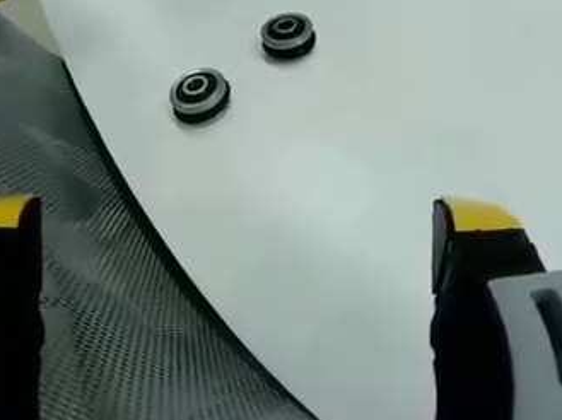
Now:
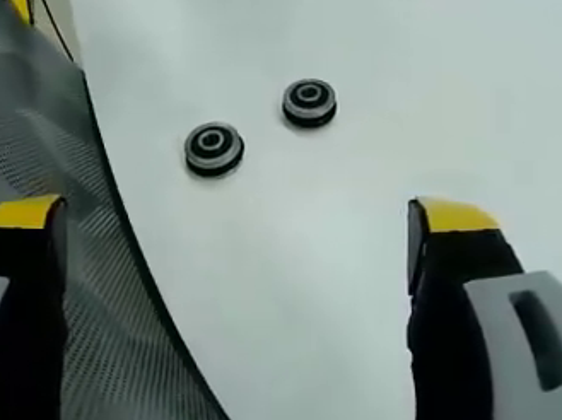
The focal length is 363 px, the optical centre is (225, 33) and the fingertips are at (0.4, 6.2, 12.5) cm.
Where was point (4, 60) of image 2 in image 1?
out of view
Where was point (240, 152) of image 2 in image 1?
[226, 94]
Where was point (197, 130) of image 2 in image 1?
[180, 78]
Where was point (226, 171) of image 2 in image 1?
[214, 115]
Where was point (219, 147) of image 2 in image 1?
[204, 91]
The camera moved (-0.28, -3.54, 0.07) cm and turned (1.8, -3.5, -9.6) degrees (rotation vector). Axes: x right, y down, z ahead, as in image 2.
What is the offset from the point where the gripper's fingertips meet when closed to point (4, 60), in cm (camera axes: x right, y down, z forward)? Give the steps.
Match in image 1: out of view, so can't triangulate
Estimated depth ≈ 27.5 cm
Right of the camera ≈ -19.4 cm
Down from the camera ≈ 2.4 cm
From the fingertips = (right, down, depth) - fingertips = (-19.4, 2.4, 27.5) - (0.4, 6.2, 12.5) = (-19.8, -3.8, 15.0) cm
Between the fingers? no
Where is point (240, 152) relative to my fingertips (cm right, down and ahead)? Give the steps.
Match in image 1: (226, 94)
Lens distortion: too large to triangulate
Estimated depth ≈ 25.0 cm
Right of the camera ≈ 1.0 cm
Down from the camera ≈ 8.6 cm
From the fingertips = (right, down, depth) - fingertips = (1.0, 8.6, 25.0) - (0.4, 6.2, 12.5) = (0.6, 2.4, 12.5) cm
Between the fingers? no
